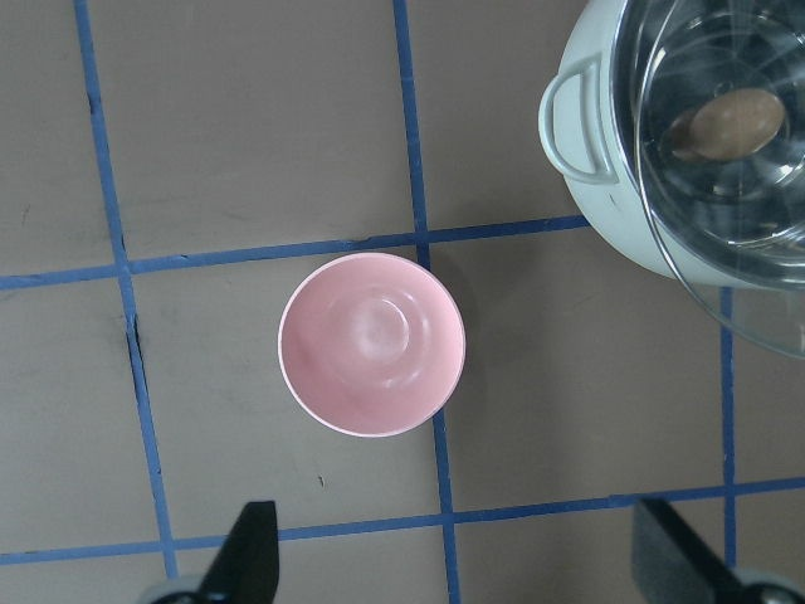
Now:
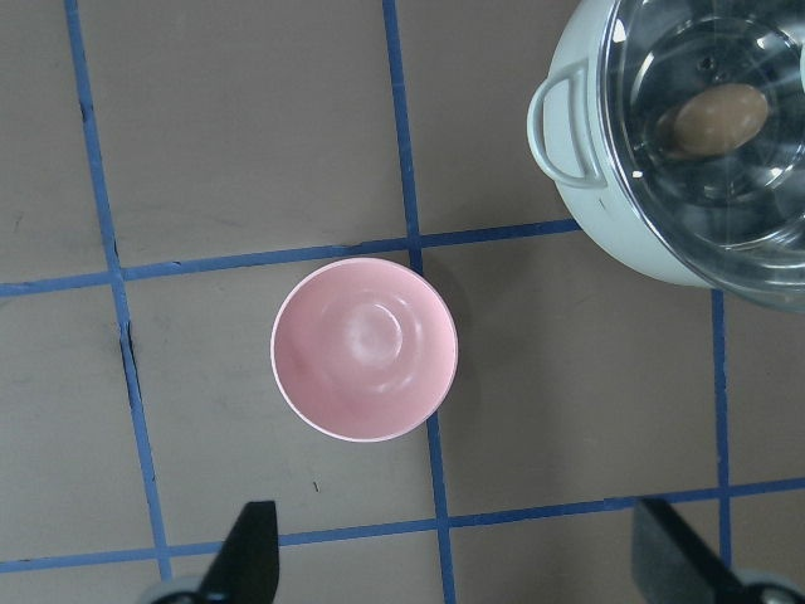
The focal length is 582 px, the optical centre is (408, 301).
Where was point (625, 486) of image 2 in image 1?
[631, 483]
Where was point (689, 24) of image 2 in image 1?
[702, 19]
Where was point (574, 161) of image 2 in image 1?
[585, 157]
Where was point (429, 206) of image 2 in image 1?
[437, 202]
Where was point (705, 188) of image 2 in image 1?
[715, 185]
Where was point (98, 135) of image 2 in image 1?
[106, 127]
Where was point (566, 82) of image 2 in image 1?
[578, 77]
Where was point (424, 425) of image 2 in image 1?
[430, 421]
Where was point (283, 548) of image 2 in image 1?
[288, 542]
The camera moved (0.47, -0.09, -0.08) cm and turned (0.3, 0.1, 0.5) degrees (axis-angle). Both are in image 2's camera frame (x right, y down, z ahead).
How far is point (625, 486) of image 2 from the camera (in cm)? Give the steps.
Same point in image 1: (631, 483)
Lens distortion: small
Corrected for the turn = (631, 483) rotated by (-0.3, -0.1, -0.5) degrees = (632, 484)
Parallax in x = 632 - 625 = 7 px, too small to triangulate
Depth ~ 48.7 cm
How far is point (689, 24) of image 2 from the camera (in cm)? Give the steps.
Same point in image 1: (702, 19)
Lens distortion: small
Corrected for the turn = (702, 19) rotated by (-0.3, -0.1, -0.5) degrees = (698, 20)
Parallax in x = 698 - 689 = 9 px, too small to triangulate
Depth ~ 39.5 cm
